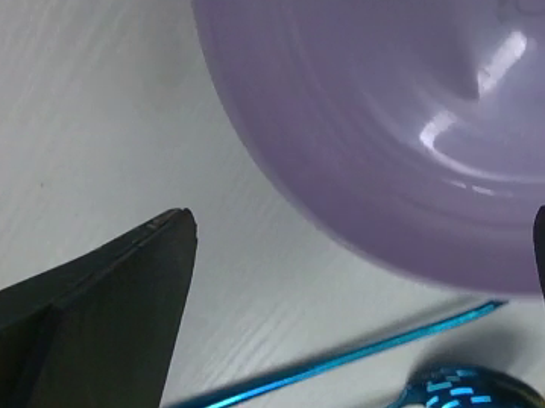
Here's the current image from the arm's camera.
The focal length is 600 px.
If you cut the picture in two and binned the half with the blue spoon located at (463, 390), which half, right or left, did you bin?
right
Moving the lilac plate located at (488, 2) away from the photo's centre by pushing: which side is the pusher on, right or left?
left
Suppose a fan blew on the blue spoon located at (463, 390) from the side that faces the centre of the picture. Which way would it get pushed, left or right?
right
